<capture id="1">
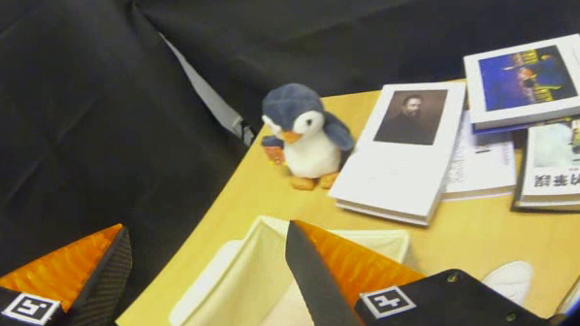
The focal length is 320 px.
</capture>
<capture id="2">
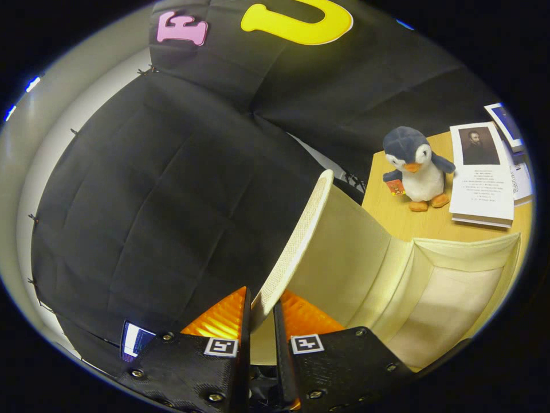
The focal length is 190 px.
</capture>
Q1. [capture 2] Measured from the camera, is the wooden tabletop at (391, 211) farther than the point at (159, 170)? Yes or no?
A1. No.

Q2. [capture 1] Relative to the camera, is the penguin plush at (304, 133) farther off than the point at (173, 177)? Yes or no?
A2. No.

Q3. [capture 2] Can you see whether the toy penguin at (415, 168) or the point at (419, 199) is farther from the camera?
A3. Of the toy penguin at (415, 168) and the point at (419, 199), the one sitting further away is the point at (419, 199).

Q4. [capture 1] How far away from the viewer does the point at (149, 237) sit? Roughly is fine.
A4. The z-distance from the camera to the point at (149, 237) is 94 cm.

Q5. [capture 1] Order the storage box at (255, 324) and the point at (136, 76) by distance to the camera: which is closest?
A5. Comparing the storage box at (255, 324) and the point at (136, 76), the smaller distance from the camera belongs to the storage box at (255, 324).

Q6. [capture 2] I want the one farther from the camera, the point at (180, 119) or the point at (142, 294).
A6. Of the point at (180, 119) and the point at (142, 294), the one with the larger depth is the point at (180, 119).

